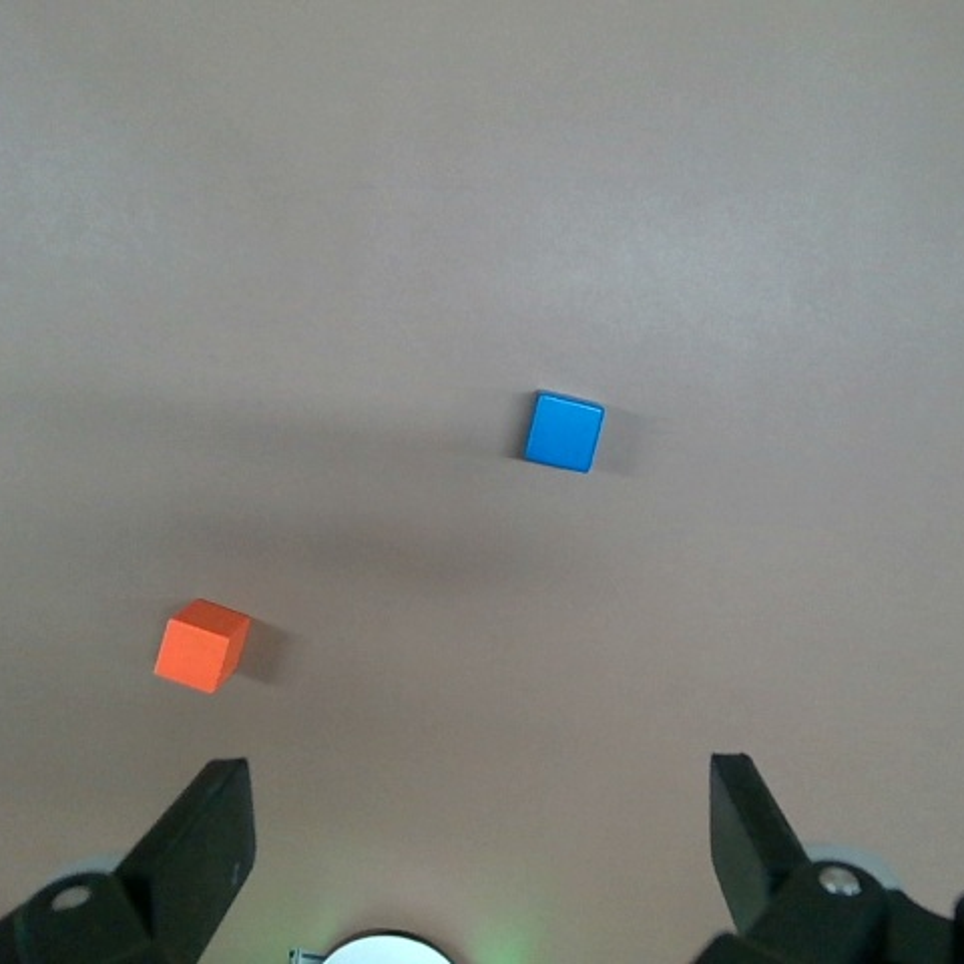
Query: In top-left-origin pixel coordinates, would checking whether the y of the blue block at pixel <565, 422> is below the y of the orange-red cube at pixel <203, 637> numerically return true?
Result: yes
Query: If the image were rotated 180 degrees, which side of the blue block at pixel <565, 422> would the orange-red cube at pixel <203, 637> be on, right or left?
Result: right
Query: If the aim is to nudge the orange-red cube at pixel <203, 637> so it ends up further from the blue block at pixel <565, 422>, should the gripper contact the orange-red cube at pixel <203, 637> on its left or right side from the camera's perspective?
Result: right
